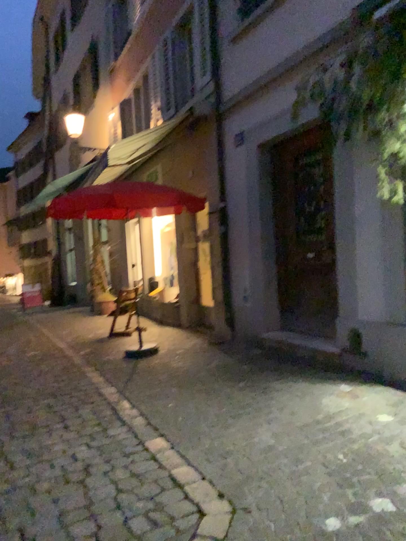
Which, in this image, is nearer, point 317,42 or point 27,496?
point 27,496

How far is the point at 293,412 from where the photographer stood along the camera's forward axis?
3.23m

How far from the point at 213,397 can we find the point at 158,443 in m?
0.82

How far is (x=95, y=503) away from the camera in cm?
231

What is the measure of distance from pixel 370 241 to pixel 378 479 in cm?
205

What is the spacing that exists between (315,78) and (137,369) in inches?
131

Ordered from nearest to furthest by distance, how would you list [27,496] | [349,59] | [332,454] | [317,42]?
[27,496] < [332,454] < [349,59] < [317,42]

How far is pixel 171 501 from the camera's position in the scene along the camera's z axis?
90.2 inches

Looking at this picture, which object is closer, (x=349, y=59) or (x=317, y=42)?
(x=349, y=59)

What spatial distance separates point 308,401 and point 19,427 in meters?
2.20

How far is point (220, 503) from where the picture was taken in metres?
2.24

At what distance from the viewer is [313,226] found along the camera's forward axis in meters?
4.78

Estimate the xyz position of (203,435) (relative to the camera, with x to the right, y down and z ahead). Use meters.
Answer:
(0.01, 1.15, 3.02)

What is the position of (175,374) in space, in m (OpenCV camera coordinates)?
(-0.26, 1.08, 4.43)

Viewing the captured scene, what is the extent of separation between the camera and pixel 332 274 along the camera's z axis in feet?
15.1

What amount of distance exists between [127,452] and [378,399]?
183 centimetres

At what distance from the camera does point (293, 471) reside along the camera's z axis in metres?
2.46

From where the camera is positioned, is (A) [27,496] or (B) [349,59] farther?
(B) [349,59]

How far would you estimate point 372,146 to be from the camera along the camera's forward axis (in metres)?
3.70

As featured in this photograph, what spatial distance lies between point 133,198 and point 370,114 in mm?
2508

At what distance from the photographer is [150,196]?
4.86m

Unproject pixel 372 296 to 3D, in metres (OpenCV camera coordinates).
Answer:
(1.45, 0.27, 3.83)

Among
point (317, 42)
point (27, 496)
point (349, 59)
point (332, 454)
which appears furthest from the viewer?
point (317, 42)
